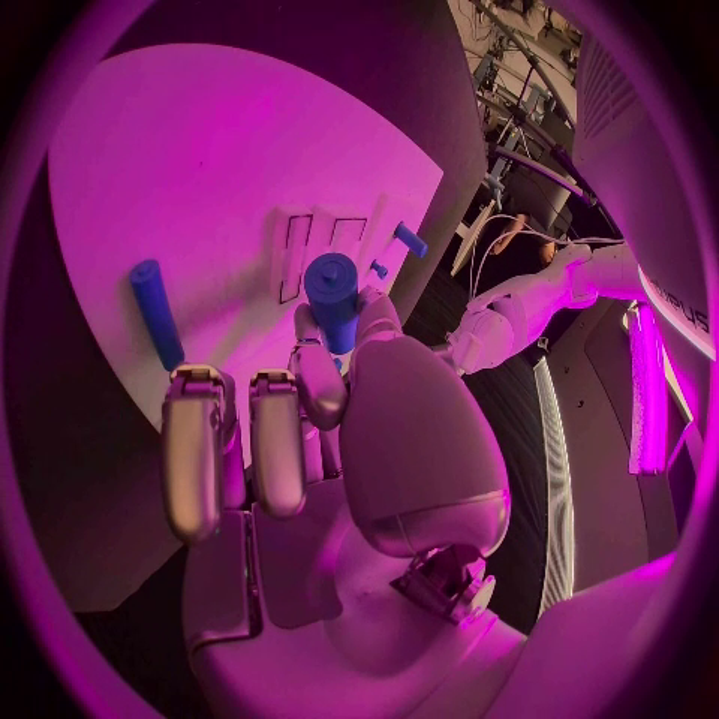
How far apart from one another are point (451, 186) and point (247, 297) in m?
0.388

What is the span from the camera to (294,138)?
0.080m

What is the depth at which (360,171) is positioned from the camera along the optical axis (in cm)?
13.1

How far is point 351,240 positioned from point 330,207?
2.9 centimetres

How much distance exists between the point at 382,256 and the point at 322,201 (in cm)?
13.9

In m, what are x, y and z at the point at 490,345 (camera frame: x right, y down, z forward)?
(0.231, -0.019, 0.295)

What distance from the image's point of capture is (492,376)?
158.0 centimetres

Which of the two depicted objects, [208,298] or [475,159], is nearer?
[208,298]

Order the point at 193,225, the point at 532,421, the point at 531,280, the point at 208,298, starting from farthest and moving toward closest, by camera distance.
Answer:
the point at 532,421, the point at 531,280, the point at 208,298, the point at 193,225

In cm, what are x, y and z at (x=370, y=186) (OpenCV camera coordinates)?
(1.5, -12.1, 15.1)

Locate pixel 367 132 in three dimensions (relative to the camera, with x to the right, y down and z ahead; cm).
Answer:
(1.0, -13.1, 11.0)

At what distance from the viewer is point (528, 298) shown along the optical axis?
11.15 inches

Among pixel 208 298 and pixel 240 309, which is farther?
pixel 240 309

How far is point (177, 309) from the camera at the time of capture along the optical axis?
8.3cm

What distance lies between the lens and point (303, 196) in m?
0.110

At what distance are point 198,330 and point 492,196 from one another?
65.67 inches

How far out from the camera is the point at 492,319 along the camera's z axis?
287 millimetres

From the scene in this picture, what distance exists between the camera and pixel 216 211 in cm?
7.4

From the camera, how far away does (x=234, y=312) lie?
12.0cm

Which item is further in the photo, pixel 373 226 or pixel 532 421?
pixel 532 421

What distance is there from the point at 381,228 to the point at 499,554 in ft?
4.338

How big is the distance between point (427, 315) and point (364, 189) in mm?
1616

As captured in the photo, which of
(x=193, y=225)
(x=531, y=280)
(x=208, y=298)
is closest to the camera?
(x=193, y=225)
